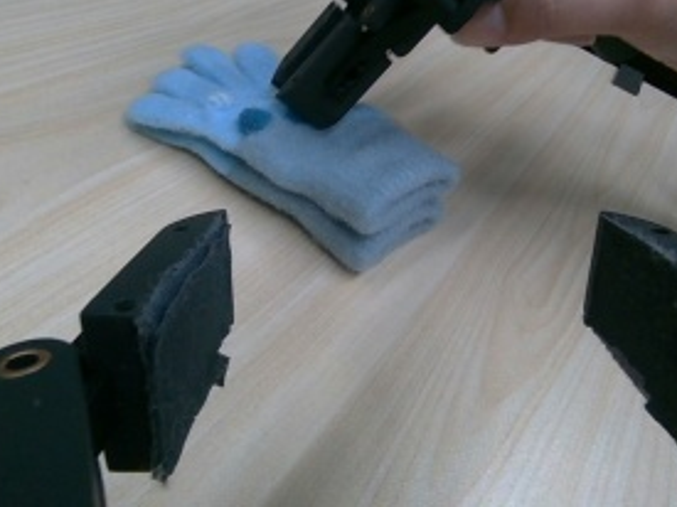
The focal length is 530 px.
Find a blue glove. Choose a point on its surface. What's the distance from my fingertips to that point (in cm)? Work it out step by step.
Where the fingertips would meet: pixel (413, 242), depth ≈ 11.2 cm
Blue glove: pixel (350, 175), depth ≈ 19.3 cm
Forward = object depth - fingertip depth = 19.3 - 11.2 = 8.1 cm
Right of the fingertips ≈ -1.5 cm
Down from the fingertips ≈ -1.9 cm
Straight-line distance = √(forward² + right² + down²) = √(8.1² + (-1.5)² + (-1.9)²) = 8.5 cm
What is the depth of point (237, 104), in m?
0.214
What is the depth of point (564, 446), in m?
0.169
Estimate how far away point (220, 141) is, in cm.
20.4
